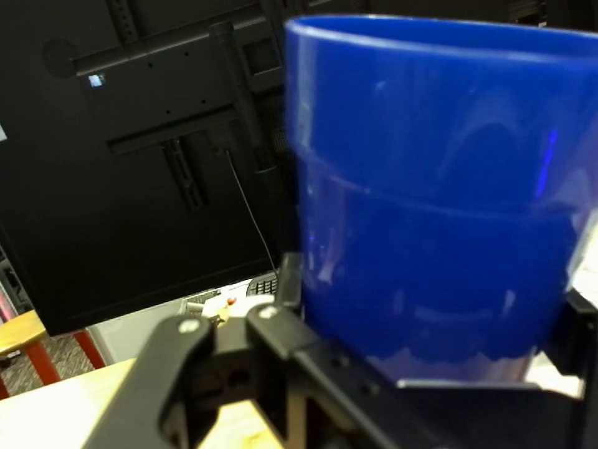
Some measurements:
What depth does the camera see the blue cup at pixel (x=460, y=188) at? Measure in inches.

Around 3.3 inches

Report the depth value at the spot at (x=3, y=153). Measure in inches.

Around 40.1 inches

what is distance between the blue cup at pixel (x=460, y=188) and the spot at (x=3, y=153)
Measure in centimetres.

Around 115.0 centimetres

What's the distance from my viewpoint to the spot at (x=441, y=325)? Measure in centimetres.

Around 10.8 centimetres

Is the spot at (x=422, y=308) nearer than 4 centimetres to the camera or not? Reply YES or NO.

NO

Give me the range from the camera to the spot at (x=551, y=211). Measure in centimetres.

Around 8.7 centimetres

